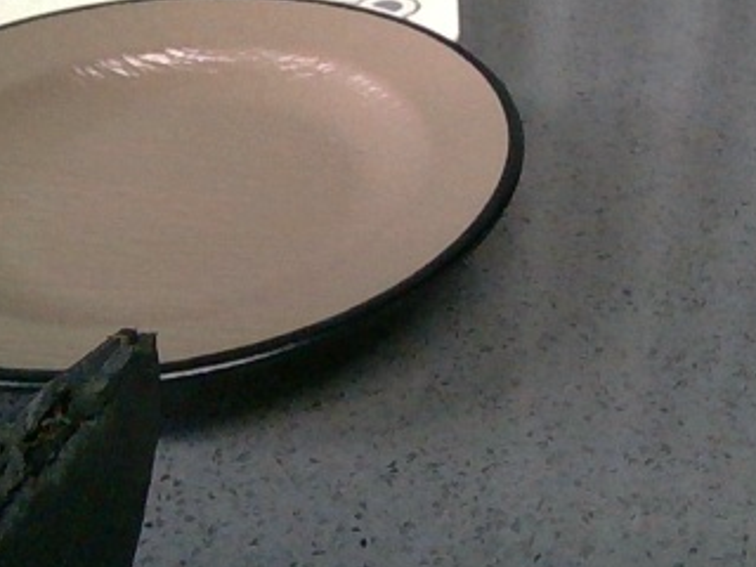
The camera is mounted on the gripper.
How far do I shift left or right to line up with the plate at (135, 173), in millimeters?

118 mm left

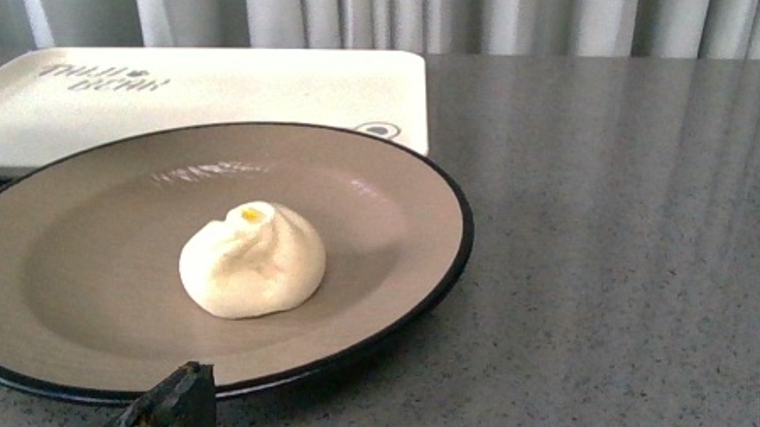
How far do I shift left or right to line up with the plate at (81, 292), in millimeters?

157 mm left

